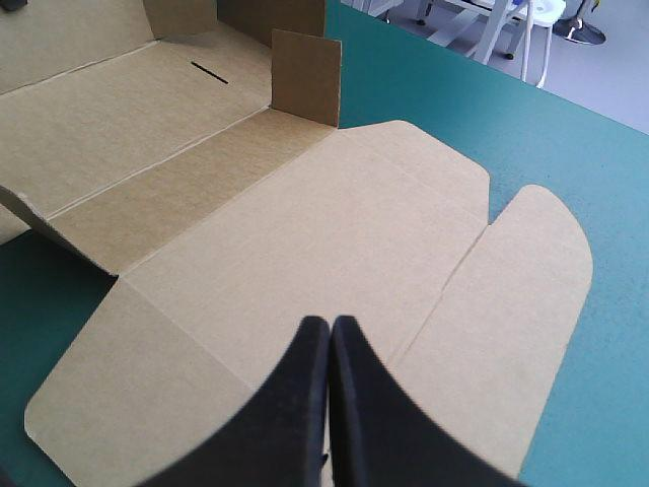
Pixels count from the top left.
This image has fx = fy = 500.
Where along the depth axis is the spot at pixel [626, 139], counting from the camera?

66.9 cm

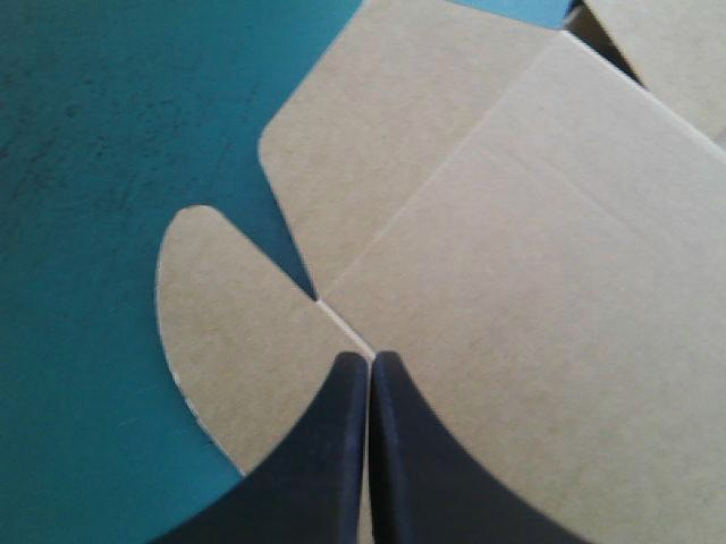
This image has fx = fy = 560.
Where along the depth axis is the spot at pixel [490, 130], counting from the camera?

27.2 cm

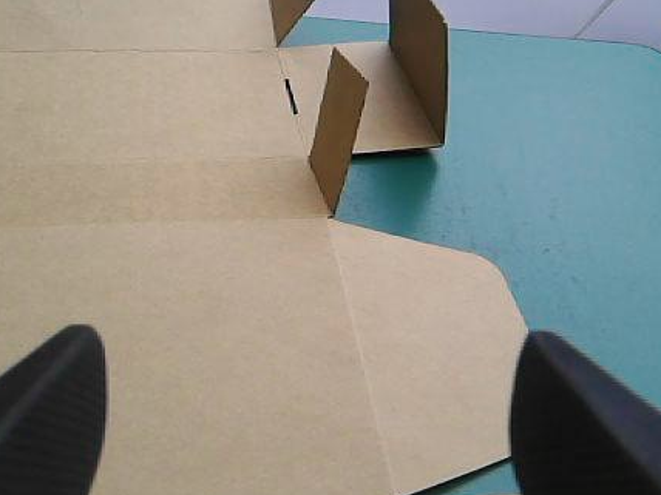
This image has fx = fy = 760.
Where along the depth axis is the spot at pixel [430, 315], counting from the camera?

43.5 cm

